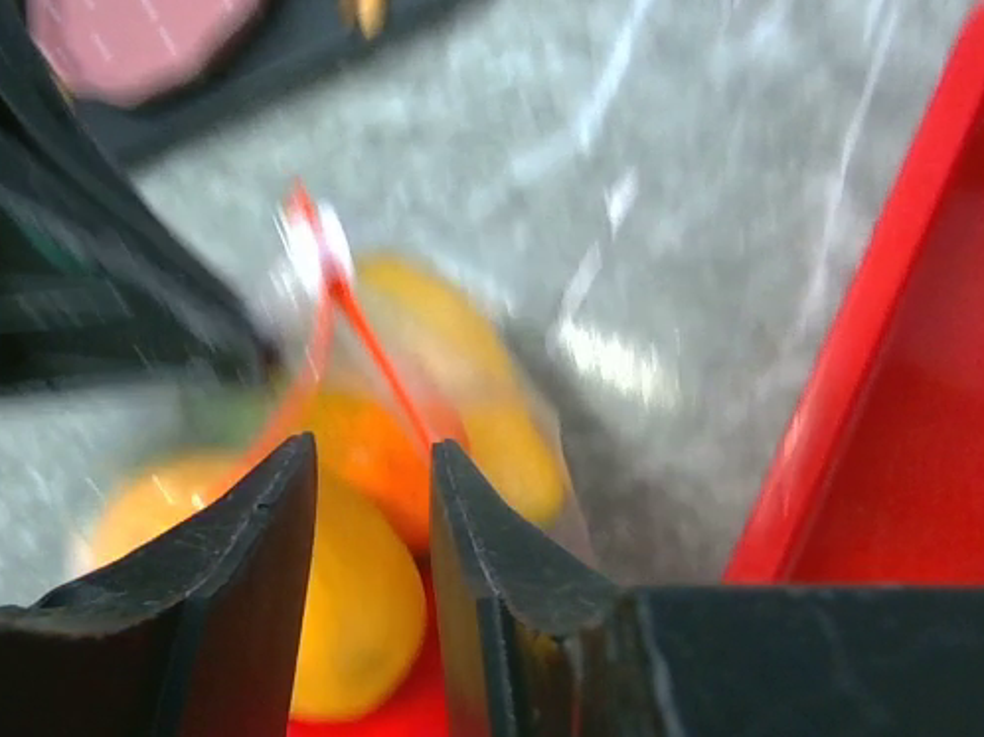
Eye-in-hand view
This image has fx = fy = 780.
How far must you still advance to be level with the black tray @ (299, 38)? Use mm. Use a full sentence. Along where the gripper points, the separation between its tips and the black tray @ (299, 38) is 354 mm.
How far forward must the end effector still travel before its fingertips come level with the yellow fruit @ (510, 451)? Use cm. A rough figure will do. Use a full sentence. Ignoring sideways offset, the yellow fruit @ (510, 451) is ahead of the fingertips along the approach axis by 6 cm.
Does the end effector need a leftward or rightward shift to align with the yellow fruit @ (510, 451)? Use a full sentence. The side of the gripper that the yellow fruit @ (510, 451) is on is the right.
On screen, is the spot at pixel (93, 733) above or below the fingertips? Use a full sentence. In the picture, the spot at pixel (93, 733) is below the fingertips.
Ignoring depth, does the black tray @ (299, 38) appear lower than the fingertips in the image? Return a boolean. False.
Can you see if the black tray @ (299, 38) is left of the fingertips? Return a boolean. True
